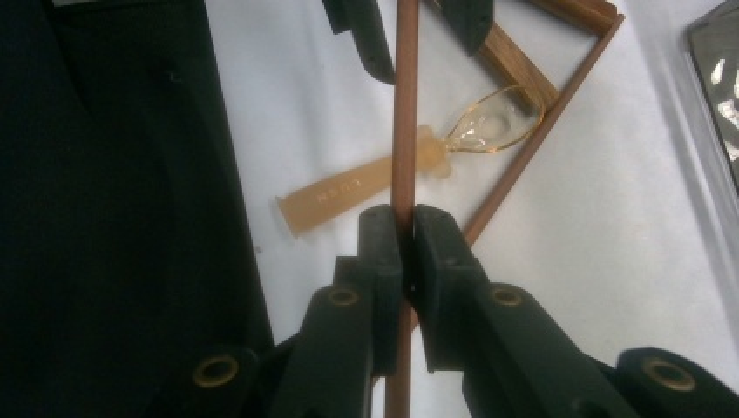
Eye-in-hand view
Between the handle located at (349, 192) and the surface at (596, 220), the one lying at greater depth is the surface at (596, 220).
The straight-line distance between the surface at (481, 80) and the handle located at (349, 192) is 90 mm.
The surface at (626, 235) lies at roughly 187 mm from the camera.
